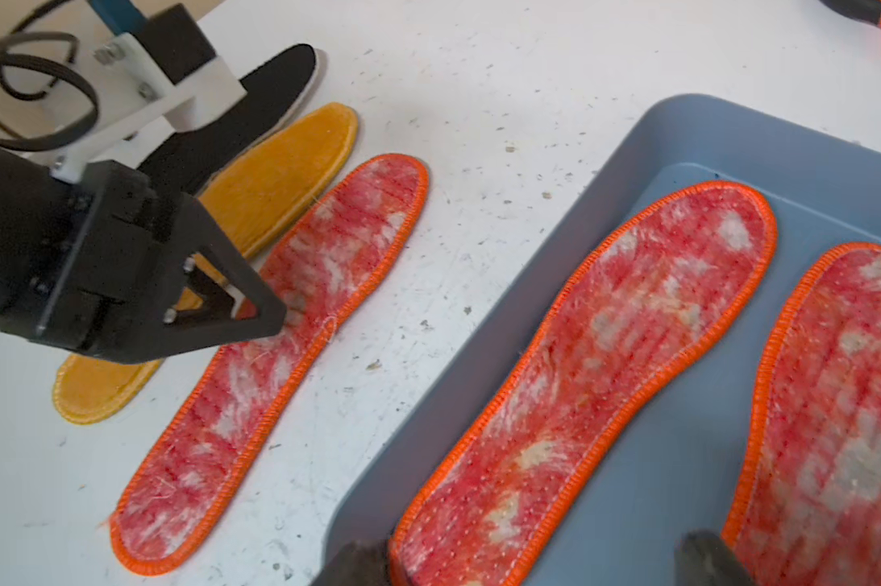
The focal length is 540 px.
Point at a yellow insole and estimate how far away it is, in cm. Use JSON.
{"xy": [261, 192], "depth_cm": 35.9}
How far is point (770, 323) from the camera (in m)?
0.246
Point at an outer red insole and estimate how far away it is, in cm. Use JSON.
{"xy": [858, 390], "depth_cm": 21.6}
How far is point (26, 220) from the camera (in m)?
0.200
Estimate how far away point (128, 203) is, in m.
0.218
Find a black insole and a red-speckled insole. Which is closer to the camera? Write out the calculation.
Black insole: at (213, 149), depth ~ 40.3 cm
Red-speckled insole: at (654, 297), depth ~ 25.6 cm
Comparison: 25.6 < 40.3
Closer: red-speckled insole
